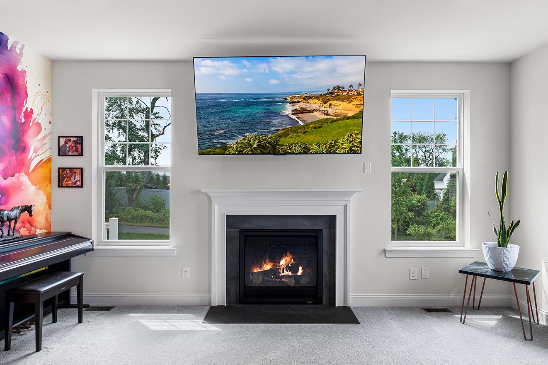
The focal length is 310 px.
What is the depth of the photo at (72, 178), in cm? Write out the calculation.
Endpoints: (57, 177), (83, 177)
Real size ≈ 28.6 cm
Size in pixels = 83 − 57 = 26 px
Distance = focal length × real size / size in pixels = 310 × 28.6 / 26 = 341.0 cm
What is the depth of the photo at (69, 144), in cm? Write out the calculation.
Endpoints: (57, 146), (83, 146)
Real size ≈ 28.4 cm
Size in pixels = 83 − 57 = 26 px
Distance = focal length × real size / size in pixels = 310 × 28.4 / 26 = 338.6 cm
